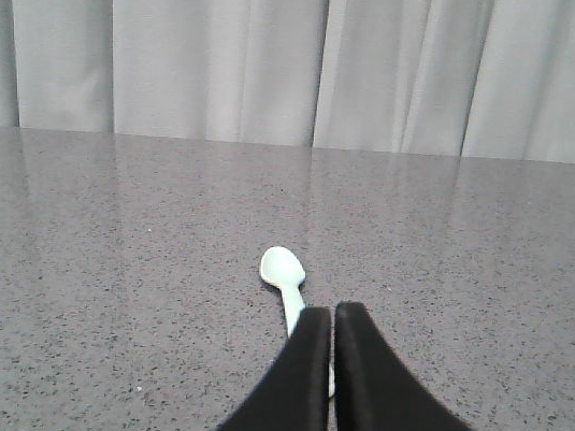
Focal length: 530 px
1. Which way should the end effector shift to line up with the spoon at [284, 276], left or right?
Left
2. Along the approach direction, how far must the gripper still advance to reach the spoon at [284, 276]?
0.231 m
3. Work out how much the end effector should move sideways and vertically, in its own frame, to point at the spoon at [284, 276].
Left 0.028 m; down 0.113 m
